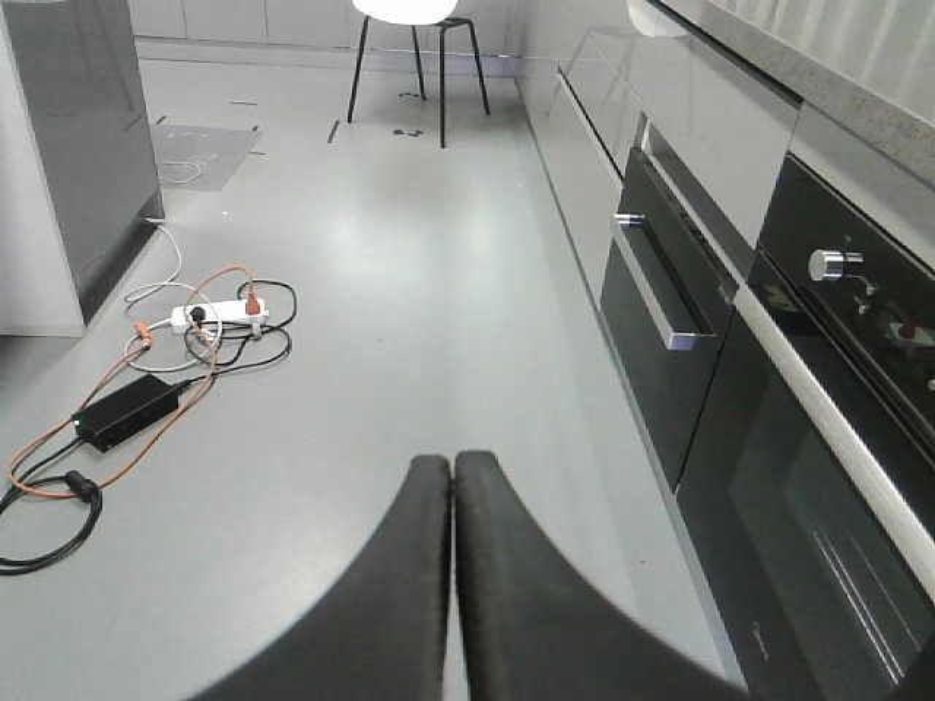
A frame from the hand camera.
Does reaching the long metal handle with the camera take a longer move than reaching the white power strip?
No
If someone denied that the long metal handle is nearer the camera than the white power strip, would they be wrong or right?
Wrong
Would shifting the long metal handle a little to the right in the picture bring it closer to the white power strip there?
No
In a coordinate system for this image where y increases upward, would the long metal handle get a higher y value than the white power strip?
No
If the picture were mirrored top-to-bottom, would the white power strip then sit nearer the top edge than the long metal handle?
No
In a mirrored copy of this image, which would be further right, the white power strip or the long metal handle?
The white power strip
